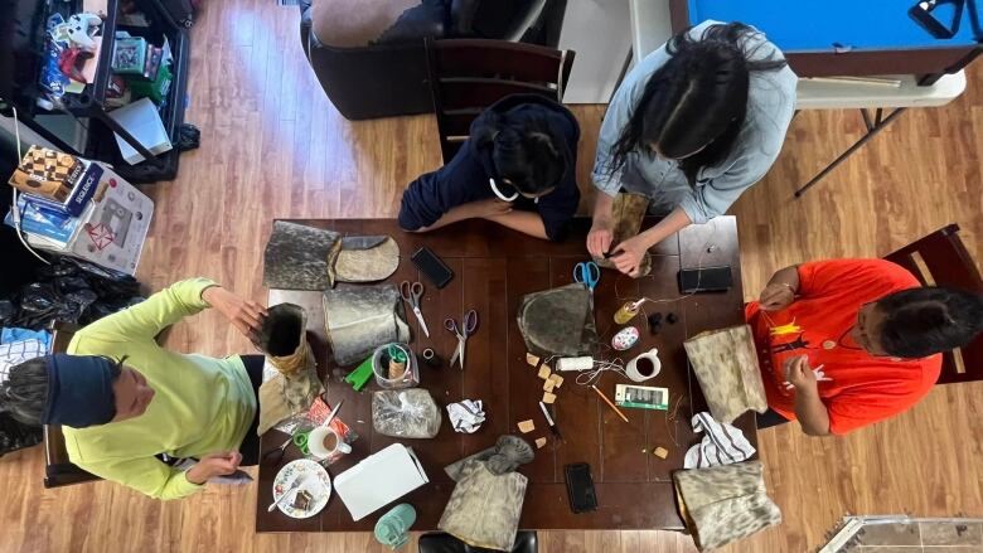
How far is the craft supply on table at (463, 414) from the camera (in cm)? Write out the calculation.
Edge pixels: (448, 416), (486, 416)
Physical size parallel to the image plane: about 11.1 cm
Size in pixels = 486 - 448 = 38 px
Focal length: about 560 px
Distance from the camera = focal length * physical size / size in pixels = 560 * 11.1 / 38 = 163.6 cm
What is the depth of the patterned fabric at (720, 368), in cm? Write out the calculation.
Edge pixels: (702, 332), (732, 423)
Physical size parallel to the image plane: about 27.4 cm
Size in pixels = sqrt((732 - 702)^2 + (423 - 332)^2) = 96 px
Distance from the camera = focal length * physical size / size in pixels = 560 * 27.4 / 96 = 159.8 cm
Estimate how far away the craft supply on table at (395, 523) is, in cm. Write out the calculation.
Edge pixels: (405, 502), (385, 545)
Physical size parallel to the image plane: about 12.8 cm
Size in pixels = sqrt((405 - 385)^2 + (545 - 502)^2) = 47 px
Distance from the camera = focal length * physical size / size in pixels = 560 * 12.8 / 47 = 152.5 cm
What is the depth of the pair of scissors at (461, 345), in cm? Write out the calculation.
Edge pixels: (456, 319), (462, 369)
Physical size parallel to the image plane: about 15.4 cm
Size in pixels = sqrt((462 - 456)^2 + (369 - 319)^2) = 50 px
Distance from the camera = focal length * physical size / size in pixels = 560 * 15.4 / 50 = 172.5 cm
